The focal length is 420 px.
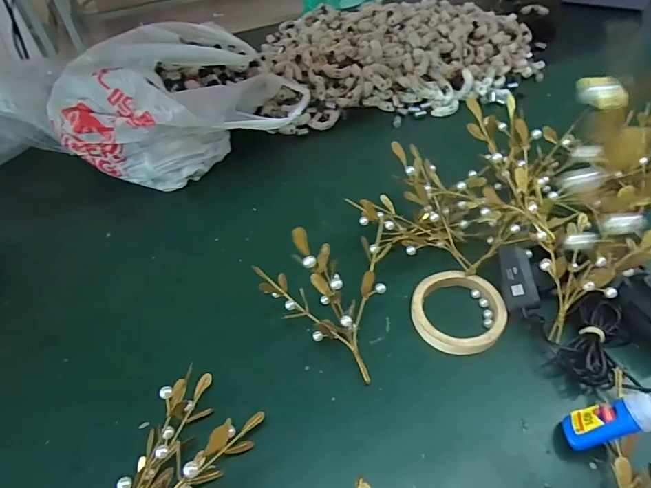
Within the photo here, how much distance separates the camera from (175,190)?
63.2cm

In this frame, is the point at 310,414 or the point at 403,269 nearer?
the point at 310,414

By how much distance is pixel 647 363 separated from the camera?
1.414 ft

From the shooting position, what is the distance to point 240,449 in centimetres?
37.6

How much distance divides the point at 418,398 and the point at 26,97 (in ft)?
2.33

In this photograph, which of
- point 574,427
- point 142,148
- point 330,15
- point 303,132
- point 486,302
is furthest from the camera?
point 330,15

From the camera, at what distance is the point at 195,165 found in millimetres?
621

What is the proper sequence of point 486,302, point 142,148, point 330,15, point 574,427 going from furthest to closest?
point 330,15
point 142,148
point 486,302
point 574,427

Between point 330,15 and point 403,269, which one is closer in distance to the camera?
point 403,269

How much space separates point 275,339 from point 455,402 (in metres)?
0.19

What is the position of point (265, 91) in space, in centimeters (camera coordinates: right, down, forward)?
(-9.6, -24.4, 67.3)

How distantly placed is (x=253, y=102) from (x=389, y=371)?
46.7cm

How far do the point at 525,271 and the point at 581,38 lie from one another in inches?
35.42

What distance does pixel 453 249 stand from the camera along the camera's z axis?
1.595 ft

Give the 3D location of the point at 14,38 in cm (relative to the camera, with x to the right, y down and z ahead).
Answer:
(-67.8, -44.7, 91.7)

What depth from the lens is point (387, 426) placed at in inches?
15.39

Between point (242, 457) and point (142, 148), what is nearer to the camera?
point (242, 457)

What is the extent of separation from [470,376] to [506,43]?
0.69 m

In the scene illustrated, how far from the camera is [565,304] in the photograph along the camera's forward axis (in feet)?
1.39

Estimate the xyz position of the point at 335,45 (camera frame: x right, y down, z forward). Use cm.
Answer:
(1.9, -38.6, 81.9)

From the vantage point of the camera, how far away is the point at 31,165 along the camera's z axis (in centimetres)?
70.0

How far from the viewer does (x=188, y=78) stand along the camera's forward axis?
1.993 feet

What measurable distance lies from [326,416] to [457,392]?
0.13 meters
